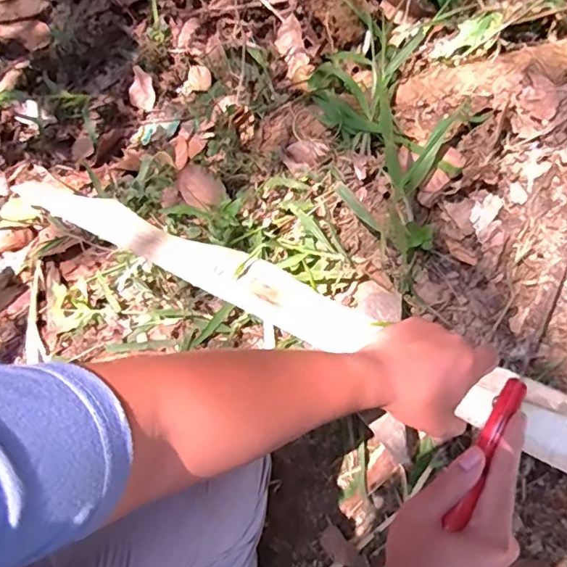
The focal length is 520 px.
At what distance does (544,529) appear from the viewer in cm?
57.4

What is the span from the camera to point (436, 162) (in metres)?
0.624

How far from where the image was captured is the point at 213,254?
64.1 centimetres

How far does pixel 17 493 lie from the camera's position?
236 mm

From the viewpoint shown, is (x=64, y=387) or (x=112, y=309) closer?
(x=64, y=387)

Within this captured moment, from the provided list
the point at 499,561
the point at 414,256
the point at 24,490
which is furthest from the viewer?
the point at 414,256

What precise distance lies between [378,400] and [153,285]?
0.451m

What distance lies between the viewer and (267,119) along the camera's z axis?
2.697 ft

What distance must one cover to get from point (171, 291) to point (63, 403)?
53.0 cm

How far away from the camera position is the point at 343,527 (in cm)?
62.9

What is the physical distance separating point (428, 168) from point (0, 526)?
54.3 cm

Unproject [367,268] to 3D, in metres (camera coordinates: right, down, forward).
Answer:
(0.103, -0.018, 0.645)

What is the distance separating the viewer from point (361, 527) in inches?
24.45

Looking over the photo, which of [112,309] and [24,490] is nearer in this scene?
[24,490]

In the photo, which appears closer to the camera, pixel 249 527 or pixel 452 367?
pixel 452 367

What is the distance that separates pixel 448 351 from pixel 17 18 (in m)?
1.271

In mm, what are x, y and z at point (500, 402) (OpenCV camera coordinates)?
(178, 97, 427)

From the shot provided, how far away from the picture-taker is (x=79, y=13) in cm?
117.8

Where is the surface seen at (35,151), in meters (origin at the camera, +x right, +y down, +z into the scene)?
(-0.517, -0.274, 1.096)

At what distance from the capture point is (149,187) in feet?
3.013

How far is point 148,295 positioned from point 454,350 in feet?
1.582

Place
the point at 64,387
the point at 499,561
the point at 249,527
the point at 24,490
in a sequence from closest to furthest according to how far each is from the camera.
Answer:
the point at 24,490, the point at 64,387, the point at 499,561, the point at 249,527

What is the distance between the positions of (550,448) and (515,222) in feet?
0.832
